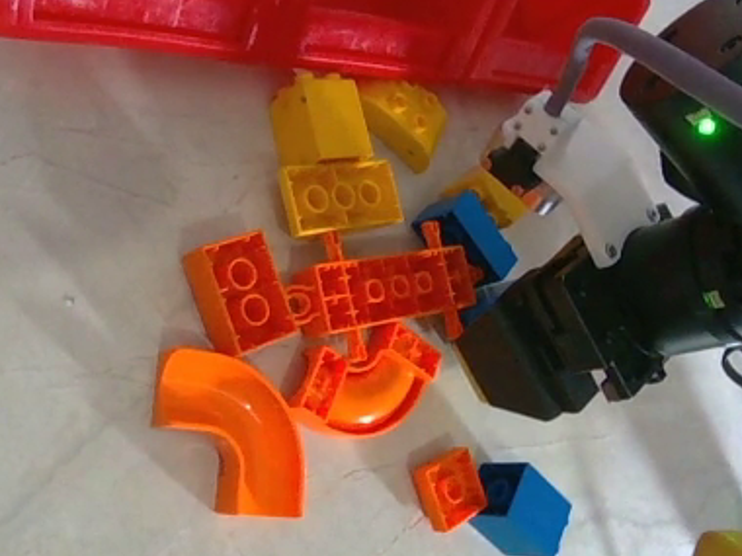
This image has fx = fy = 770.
**Is the yellow brick near column 315, row 116's width under 2.9 cm?**
nope

**Distance of the blue brick near column 524, row 521 from the lens? Report lengths in centimetres.**
37.1 cm

